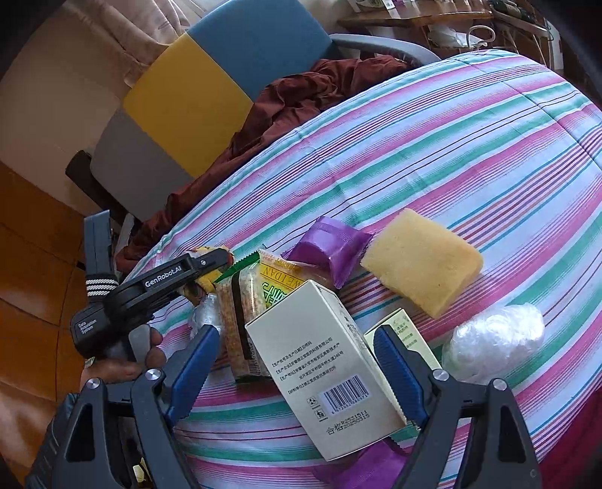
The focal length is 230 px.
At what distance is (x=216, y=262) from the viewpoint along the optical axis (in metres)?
0.232

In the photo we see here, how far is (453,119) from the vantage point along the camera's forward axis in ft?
0.594

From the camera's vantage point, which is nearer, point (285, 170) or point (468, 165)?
point (468, 165)

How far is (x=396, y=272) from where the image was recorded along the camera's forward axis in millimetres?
135

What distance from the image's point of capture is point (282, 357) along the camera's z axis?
0.120m

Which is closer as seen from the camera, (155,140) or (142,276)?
(142,276)

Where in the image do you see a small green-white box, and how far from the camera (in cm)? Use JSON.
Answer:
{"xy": [406, 331], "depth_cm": 12.2}

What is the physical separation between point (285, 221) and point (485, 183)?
210mm

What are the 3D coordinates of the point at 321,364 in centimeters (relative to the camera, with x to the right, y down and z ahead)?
(1.3, 5.1, 11.0)

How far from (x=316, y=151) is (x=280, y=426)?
1.002 ft

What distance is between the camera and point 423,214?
0.560ft

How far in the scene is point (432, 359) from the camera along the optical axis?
106 mm

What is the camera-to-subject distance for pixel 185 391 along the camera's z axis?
70mm

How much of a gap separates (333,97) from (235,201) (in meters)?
0.332

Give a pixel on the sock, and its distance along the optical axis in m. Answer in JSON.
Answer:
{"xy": [199, 286], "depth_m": 0.225}

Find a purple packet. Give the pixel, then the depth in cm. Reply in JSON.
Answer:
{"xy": [331, 248], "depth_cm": 17.0}

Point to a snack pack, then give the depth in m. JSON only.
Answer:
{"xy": [245, 301], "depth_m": 0.188}

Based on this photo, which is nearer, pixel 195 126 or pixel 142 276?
pixel 142 276

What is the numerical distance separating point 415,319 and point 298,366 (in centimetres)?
9.1

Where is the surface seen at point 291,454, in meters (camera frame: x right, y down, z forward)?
(-0.004, 0.159, 0.144)

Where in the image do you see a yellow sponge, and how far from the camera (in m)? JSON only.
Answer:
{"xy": [421, 259], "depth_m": 0.129}

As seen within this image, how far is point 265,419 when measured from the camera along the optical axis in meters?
0.170

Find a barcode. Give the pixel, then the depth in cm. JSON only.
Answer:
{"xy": [346, 395], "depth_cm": 10.1}
